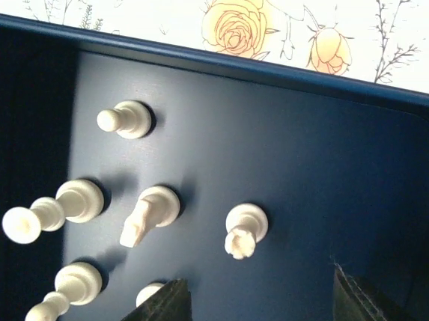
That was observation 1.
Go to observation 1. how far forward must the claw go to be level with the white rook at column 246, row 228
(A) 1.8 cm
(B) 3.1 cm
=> (B) 3.1 cm
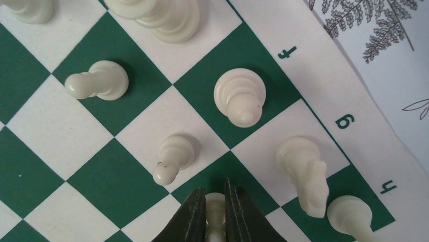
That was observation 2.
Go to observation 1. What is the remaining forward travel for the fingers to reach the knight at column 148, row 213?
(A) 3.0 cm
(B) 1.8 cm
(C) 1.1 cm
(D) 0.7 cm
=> (A) 3.0 cm
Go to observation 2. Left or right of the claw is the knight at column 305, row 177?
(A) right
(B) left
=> (A) right
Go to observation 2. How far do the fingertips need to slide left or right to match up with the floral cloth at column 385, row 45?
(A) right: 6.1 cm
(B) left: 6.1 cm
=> (A) right: 6.1 cm
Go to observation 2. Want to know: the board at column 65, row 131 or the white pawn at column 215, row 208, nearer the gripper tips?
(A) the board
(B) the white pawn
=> (B) the white pawn
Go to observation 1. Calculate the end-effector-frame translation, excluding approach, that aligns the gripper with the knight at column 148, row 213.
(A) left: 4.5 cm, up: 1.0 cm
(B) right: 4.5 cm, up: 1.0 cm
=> (A) left: 4.5 cm, up: 1.0 cm
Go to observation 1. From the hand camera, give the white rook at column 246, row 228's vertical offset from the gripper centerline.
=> Up: 0.3 cm.
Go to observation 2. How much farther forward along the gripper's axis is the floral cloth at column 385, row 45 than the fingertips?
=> 1.5 cm.
